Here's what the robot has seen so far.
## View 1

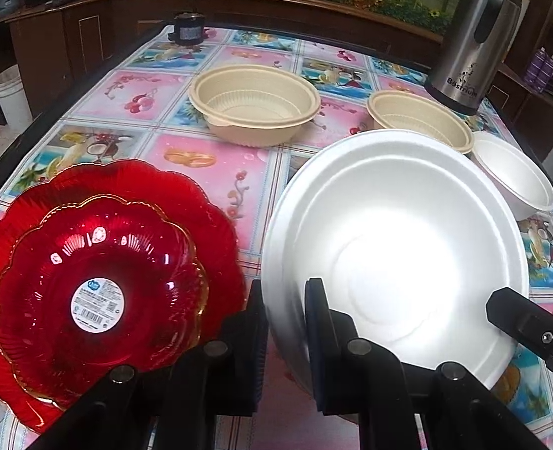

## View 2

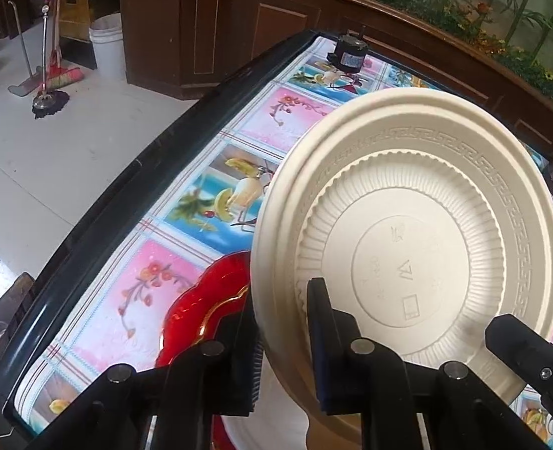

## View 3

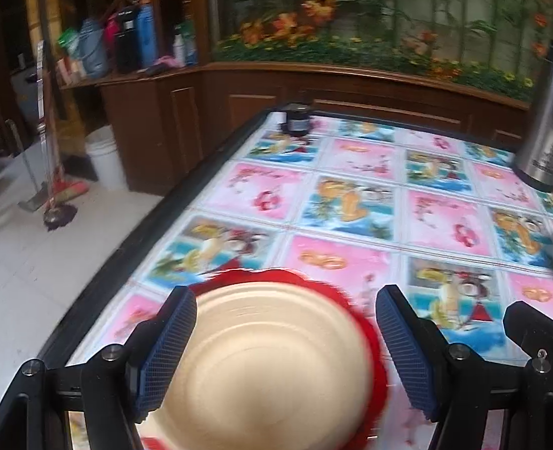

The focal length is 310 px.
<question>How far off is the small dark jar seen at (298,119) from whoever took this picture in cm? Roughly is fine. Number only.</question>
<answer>59</answer>
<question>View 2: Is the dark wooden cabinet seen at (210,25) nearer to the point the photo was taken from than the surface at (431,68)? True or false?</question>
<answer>False.</answer>
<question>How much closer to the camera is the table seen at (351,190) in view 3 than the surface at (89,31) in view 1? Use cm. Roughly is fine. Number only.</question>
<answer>57</answer>
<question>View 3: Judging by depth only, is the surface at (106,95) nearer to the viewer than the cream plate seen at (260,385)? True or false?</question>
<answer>False.</answer>
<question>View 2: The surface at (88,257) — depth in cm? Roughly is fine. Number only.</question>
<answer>24</answer>
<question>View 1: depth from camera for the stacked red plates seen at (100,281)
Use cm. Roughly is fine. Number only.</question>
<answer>20</answer>
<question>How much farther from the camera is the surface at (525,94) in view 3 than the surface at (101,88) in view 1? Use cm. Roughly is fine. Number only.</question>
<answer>61</answer>
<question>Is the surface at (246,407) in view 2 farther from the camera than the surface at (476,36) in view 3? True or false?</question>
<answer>False.</answer>
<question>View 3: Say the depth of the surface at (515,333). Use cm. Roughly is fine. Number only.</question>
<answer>10</answer>
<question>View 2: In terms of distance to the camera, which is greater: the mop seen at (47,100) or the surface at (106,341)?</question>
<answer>mop seen at (47,100)</answer>
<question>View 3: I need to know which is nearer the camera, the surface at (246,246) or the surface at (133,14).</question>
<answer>surface at (246,246)</answer>
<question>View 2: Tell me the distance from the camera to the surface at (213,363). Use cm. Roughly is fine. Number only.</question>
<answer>8</answer>
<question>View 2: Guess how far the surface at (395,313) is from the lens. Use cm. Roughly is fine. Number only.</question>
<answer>14</answer>
